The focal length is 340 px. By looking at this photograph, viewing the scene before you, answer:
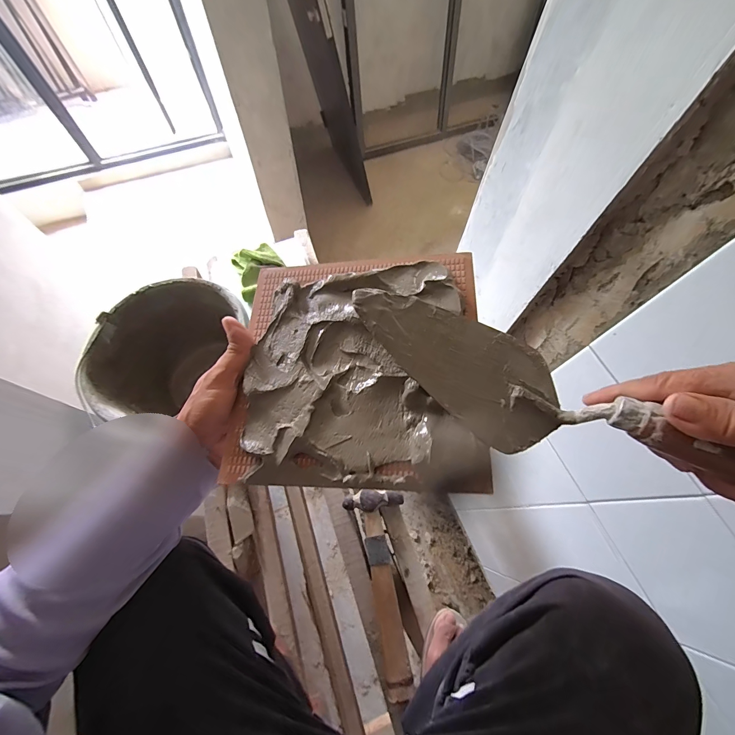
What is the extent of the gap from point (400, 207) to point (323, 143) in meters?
0.660

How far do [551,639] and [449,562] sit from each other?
1208 mm

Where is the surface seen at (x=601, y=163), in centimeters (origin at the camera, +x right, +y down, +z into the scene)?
(22.5, -19.7, 32.2)

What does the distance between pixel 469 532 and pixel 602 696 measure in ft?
3.725

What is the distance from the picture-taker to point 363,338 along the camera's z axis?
27.5 cm

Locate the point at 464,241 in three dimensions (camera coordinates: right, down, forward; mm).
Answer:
(167, -216, 576)

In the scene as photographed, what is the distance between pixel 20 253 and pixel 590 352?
1.703 meters

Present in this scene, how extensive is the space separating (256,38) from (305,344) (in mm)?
1018

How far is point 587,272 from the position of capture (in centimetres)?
41.8

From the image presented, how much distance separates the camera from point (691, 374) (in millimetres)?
192

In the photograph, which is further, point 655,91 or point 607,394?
point 655,91

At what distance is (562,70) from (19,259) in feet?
5.229

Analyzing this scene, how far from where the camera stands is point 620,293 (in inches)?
15.02

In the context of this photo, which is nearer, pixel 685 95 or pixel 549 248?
pixel 685 95

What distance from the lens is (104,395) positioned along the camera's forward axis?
0.543 m

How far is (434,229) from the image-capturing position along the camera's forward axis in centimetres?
200.6

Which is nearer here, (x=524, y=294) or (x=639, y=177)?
(x=639, y=177)

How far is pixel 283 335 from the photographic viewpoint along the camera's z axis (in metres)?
0.288

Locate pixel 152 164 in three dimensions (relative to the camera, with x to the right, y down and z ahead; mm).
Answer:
(-1349, -1275, 2103)

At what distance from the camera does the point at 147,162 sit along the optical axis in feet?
6.847

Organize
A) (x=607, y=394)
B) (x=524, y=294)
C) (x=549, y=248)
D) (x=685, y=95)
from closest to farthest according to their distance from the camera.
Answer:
1. (x=607, y=394)
2. (x=685, y=95)
3. (x=549, y=248)
4. (x=524, y=294)

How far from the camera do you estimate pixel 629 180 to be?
1.014 ft

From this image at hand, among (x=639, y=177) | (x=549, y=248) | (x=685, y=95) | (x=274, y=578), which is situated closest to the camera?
(x=685, y=95)
